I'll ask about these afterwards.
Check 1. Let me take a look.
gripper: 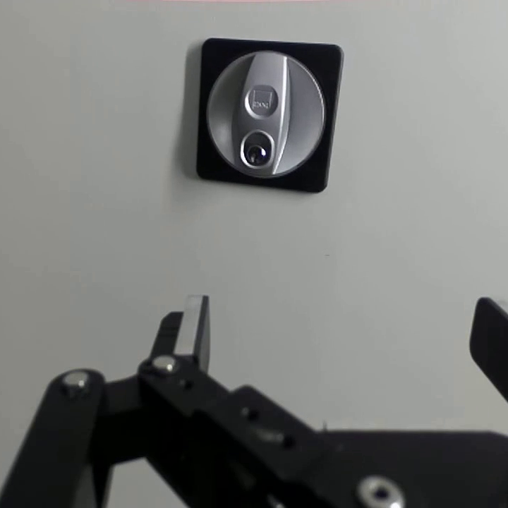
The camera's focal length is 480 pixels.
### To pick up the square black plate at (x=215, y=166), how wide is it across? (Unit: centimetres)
9.2 cm

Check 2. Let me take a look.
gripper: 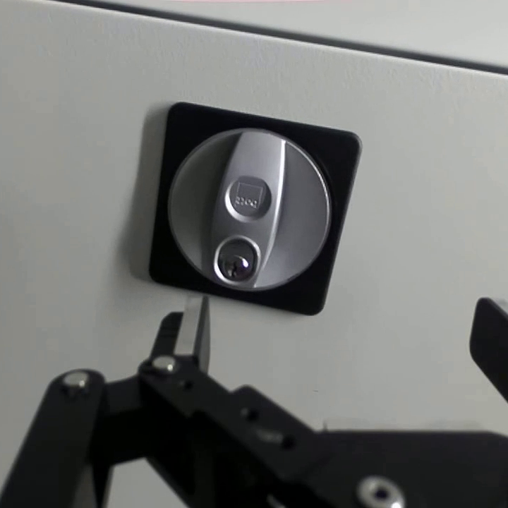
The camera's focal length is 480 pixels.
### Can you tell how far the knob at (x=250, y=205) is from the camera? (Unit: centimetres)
22.6 cm

